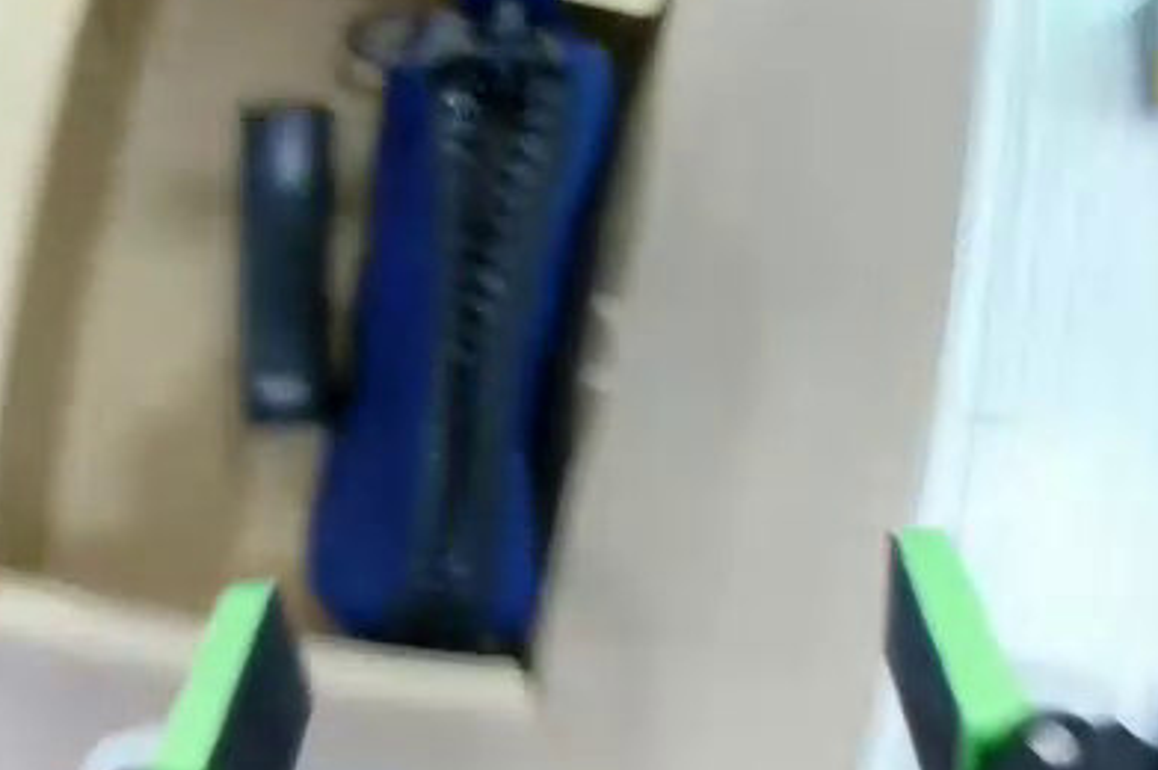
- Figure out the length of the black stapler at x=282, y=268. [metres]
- ~0.108 m.
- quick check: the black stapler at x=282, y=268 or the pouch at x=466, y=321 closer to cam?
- The pouch.
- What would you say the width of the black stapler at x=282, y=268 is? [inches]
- ~1.2 in.
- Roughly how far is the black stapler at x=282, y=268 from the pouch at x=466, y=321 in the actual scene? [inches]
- ~3.3 in.
